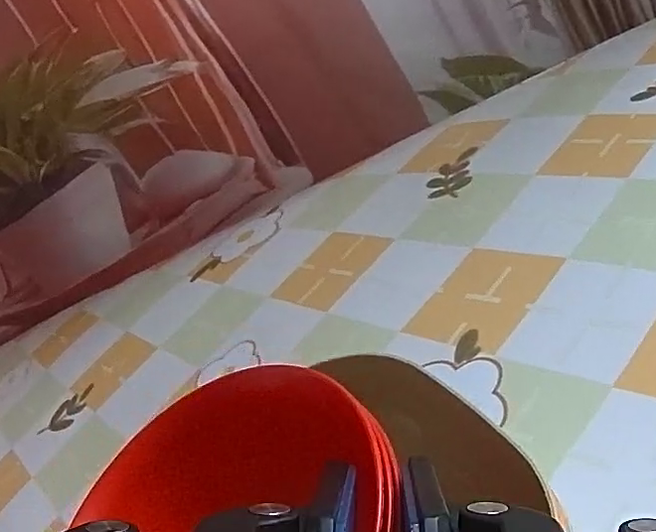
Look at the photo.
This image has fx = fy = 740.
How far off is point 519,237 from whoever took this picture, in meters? Seen from the camera, point 519,237 lies at a depth of 0.341 meters.
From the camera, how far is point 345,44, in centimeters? The depth of point 345,44 is 60.3 centimeters.
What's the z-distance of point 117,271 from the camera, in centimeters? The camera is separated from point 117,271 by 68.3 centimeters.
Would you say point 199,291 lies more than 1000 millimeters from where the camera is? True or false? false
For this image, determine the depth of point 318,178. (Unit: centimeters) In this image, the depth of point 318,178 is roughly 66.2 centimeters.
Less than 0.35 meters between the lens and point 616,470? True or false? true
